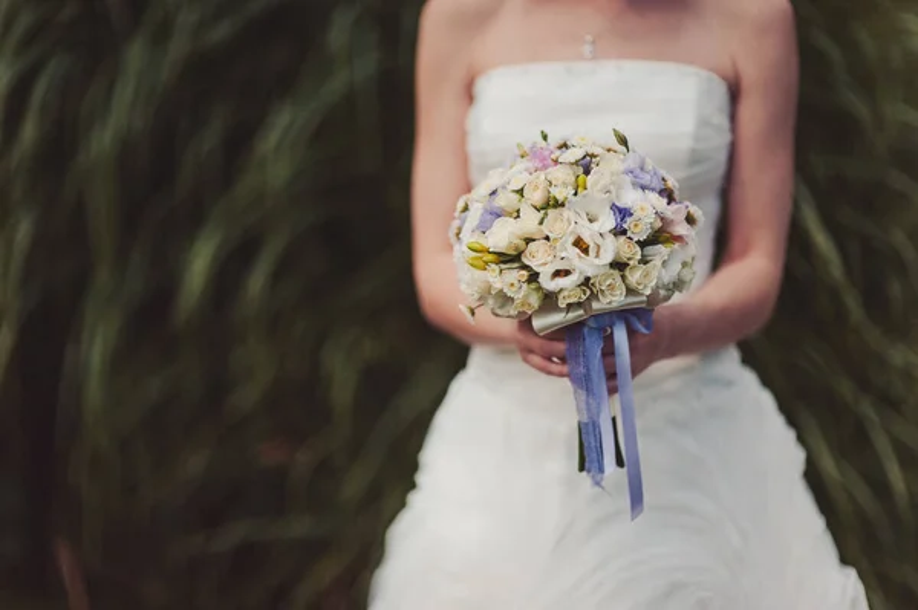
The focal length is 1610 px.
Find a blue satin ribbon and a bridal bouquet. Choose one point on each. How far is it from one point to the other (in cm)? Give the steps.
Blue satin ribbon: pixel (600, 396), depth ≈ 158.3 cm
Bridal bouquet: pixel (579, 263), depth ≈ 147.4 cm
Difference in the image plane ≈ 13.1 cm
Depth difference = 158.3 − 147.4 = 10.9 cm
Distance = √(difference in the image plane² + depth difference²) = √(13.1² + 10.9²) = 17.0 cm
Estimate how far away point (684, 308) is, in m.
1.660
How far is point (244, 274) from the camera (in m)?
2.024
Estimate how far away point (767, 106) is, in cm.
170.3
